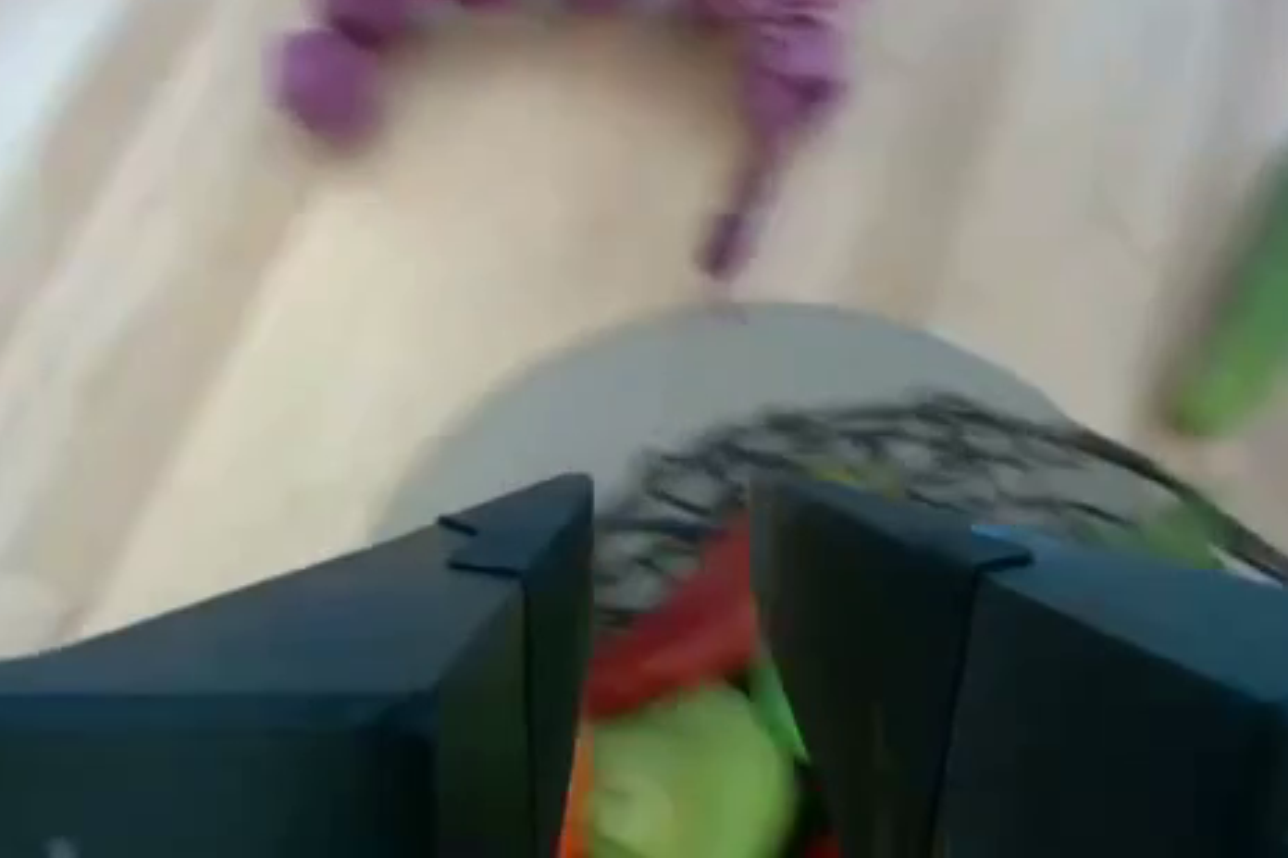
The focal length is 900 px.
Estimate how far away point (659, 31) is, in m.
0.44
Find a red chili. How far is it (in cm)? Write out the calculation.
Position in the image: (687, 648)
Endpoints: (658, 606), (722, 675)
Size in the image = √((722 - 658)² + (675 - 606)²) = 94 px
Real size ≈ 2.9 cm
Distance from the camera = focal length × real size / size in the image = 900 × 2.9 / 94 = 27.8 cm
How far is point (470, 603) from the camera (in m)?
0.06
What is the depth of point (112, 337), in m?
0.40
